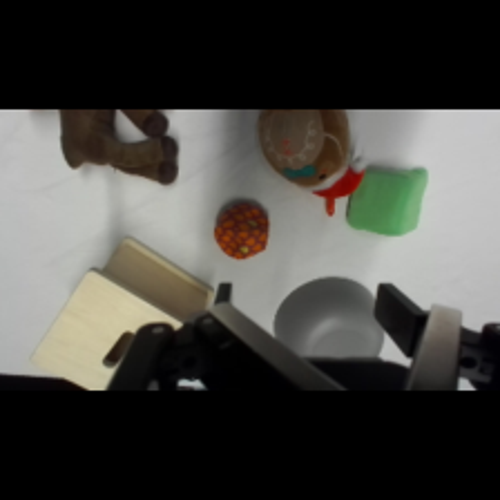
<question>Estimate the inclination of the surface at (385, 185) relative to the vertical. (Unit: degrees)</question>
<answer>~59°</answer>
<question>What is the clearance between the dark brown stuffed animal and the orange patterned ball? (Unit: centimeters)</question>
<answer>~7.2 cm</answer>
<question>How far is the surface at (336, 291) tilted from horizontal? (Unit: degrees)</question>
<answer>~34°</answer>
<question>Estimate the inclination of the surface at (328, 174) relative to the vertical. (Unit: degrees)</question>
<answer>~57°</answer>
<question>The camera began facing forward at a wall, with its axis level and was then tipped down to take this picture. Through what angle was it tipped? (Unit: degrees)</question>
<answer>~69°</answer>
